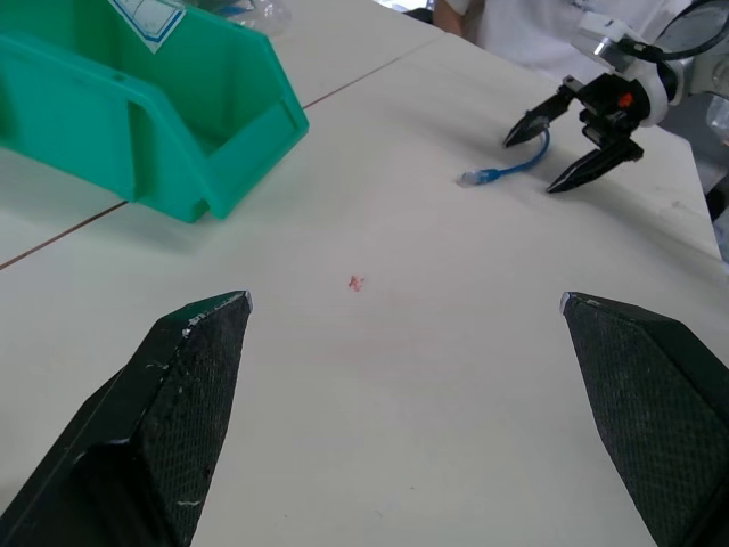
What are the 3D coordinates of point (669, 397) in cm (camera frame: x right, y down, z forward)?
(4.5, 1.8, 6.6)

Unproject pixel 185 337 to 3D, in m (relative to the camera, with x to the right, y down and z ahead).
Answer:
(-0.028, 0.010, 0.070)

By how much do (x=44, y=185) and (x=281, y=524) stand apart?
0.732ft

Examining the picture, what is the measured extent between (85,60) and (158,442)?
21.3 cm

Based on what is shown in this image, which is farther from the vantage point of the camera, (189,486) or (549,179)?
(549,179)

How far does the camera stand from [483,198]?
0.369 metres

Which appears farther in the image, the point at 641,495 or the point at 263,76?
the point at 263,76

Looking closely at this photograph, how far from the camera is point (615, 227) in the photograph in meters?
0.385

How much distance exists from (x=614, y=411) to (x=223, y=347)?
7.5cm

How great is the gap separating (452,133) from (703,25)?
0.211 metres

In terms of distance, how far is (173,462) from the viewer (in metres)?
0.064

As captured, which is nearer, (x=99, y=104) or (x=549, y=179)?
(x=99, y=104)

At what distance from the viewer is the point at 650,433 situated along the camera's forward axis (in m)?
0.073

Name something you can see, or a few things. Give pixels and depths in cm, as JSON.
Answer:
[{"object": "person", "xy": [514, 22], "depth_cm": 84.6}]

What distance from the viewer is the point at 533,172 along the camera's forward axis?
423 millimetres

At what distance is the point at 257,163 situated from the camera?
0.266 meters

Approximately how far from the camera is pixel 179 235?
0.820ft

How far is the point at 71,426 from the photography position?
0.060m
